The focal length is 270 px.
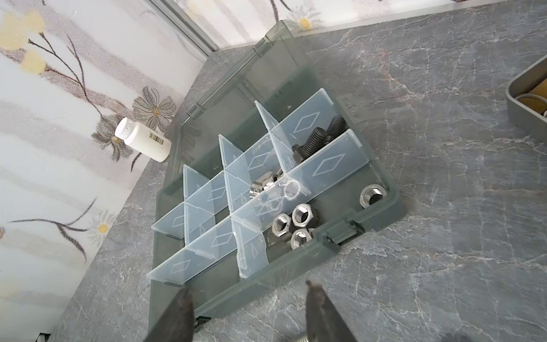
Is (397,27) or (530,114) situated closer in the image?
(530,114)

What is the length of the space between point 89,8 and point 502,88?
678mm

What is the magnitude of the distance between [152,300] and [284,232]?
0.594ft

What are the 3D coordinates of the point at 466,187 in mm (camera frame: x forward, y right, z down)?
(234, 150, 11)

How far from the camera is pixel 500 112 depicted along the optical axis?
0.240m

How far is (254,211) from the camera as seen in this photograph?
0.296m

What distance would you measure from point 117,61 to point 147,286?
17.68 inches

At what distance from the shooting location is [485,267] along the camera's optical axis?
209 mm

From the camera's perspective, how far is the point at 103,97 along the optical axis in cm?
56.8

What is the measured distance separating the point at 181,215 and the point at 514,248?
335 mm

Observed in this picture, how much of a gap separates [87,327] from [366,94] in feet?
1.919

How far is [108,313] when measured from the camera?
1.526ft

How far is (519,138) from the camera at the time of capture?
0.226 m

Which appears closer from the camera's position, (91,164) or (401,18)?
(401,18)

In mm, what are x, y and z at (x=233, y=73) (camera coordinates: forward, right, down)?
(528, -80, -183)

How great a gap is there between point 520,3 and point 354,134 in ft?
0.634

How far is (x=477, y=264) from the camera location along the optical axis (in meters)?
0.213

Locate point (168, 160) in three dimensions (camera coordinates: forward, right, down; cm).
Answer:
(55.8, -22.1, -2.2)

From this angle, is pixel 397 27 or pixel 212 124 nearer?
pixel 397 27

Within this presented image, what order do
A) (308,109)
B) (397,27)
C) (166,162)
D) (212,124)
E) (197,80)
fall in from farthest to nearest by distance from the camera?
(197,80) → (166,162) → (212,124) → (397,27) → (308,109)

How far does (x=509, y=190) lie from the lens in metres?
0.218

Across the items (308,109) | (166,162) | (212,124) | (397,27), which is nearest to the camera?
(308,109)

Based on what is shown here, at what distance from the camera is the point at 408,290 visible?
0.754ft
